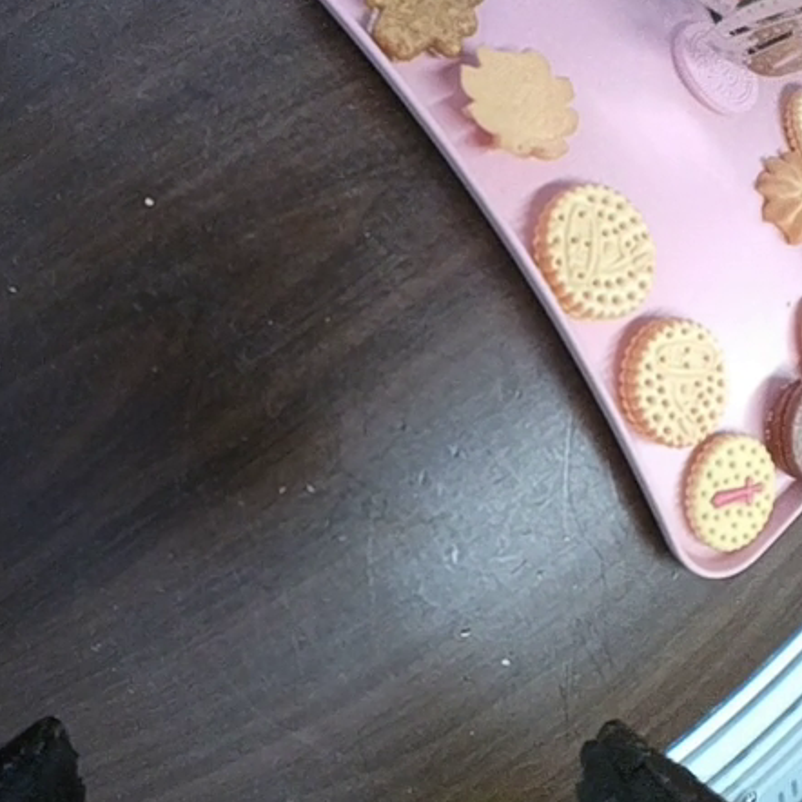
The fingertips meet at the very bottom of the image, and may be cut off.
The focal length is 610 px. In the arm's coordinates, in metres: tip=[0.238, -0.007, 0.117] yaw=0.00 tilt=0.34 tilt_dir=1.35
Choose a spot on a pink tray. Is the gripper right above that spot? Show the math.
Pink tray: at (684, 162)
Going straight down, the gripper lands at: (305, 573)
Gap right in the picture ~ 0.150 m
Gap up in the picture ~ 0.157 m
Picture right, in the arm's axes = (cos(yaw), sin(yaw)) = (cos(0.00), sin(0.00)) = (1.000, 0.000)
Picture up, in the arm's axes = (-sin(yaw), cos(yaw)) = (0.000, 1.000)
Move = gap right * picture right + gap up * picture up = 0.150 * (1.000, 0.000) + 0.157 * (0.000, 1.000) = (0.150, 0.157) m
Goal = tip + move = (0.238, -0.007) + (0.150, 0.157) = (0.388, 0.150) m
Distance to move = sqrt(0.150**2 + 0.157**2) = 0.217 m
Lined up (within 0.02 m)? 0.217 >= 0.02, so no
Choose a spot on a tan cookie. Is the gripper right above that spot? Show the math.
Tan cookie: at (592, 240)
Going straight down, the gripper lands at: (305, 573)
Gap right in the picture ~ 0.097 m
Gap up in the picture ~ 0.115 m
Picture right, in the arm's axes = (cos(yaw), sin(yaw)) = (cos(0.00), sin(0.00)) = (1.000, 0.000)
Picture up, in the arm's axes = (-sin(yaw), cos(yaw)) = (0.000, 1.000)
Move = gap right * picture right + gap up * picture up = 0.097 * (1.000, 0.000) + 0.115 * (0.000, 1.000) = (0.097, 0.115) m
Goal = tip + move = (0.238, -0.007) + (0.097, 0.115) = (0.335, 0.108) m
Distance to move = sqrt(0.097**2 + 0.115**2) = 0.150 m
Lined up (within 0.02 m)? 0.150 >= 0.02, so no
